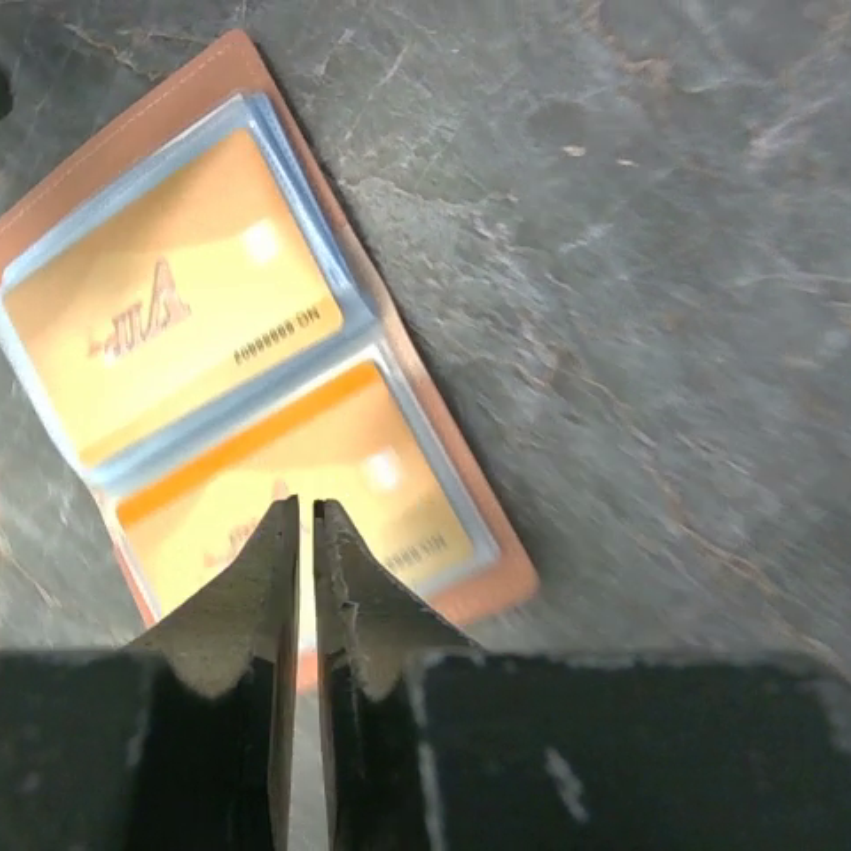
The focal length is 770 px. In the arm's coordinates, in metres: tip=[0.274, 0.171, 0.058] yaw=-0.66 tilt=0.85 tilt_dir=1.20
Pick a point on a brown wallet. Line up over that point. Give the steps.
Brown wallet: at (226, 71)
Spot straight below the gripper: (356, 483)
Error right in the image ≈ -0.038 m
Error up in the image ≈ 0.104 m
Image right, in the arm's axes = (cos(yaw), sin(yaw)) = (cos(-0.66), sin(-0.66)) = (0.790, -0.613)
Image up, in the arm's axes = (-sin(yaw), cos(yaw)) = (0.613, 0.790)
Move = error right · image right + error up · image up = -0.038 · (0.790, -0.613) + 0.104 · (0.613, 0.790) = (0.034, 0.105) m
New position = tip + move = (0.274, 0.171) + (0.034, 0.105) = (0.308, 0.276) m
Distance to move = √(0.034² + 0.105²) = 0.110 m
Lined up before the move (within 0.02 m)? 0.110 ≥ 0.02, so no
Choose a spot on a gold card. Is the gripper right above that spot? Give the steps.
Gold card: at (183, 300)
Spot straight below the gripper: (356, 483)
Error right in the image ≈ -0.044 m
Error up in the image ≈ 0.044 m
Image right, in the arm's axes = (cos(yaw), sin(yaw)) = (cos(-0.66), sin(-0.66)) = (0.790, -0.613)
Image up, in the arm's axes = (-sin(yaw), cos(yaw)) = (0.613, 0.790)
Move = error right · image right + error up · image up = -0.044 · (0.790, -0.613) + 0.044 · (0.613, 0.790) = (-0.008, 0.062) m
New position = tip + move = (0.274, 0.171) + (-0.008, 0.062) = (0.266, 0.233) m
Distance to move = √((-0.008)² + 0.062²) = 0.063 m
Lined up (within 0.02 m)? 0.063 ≥ 0.02, so no
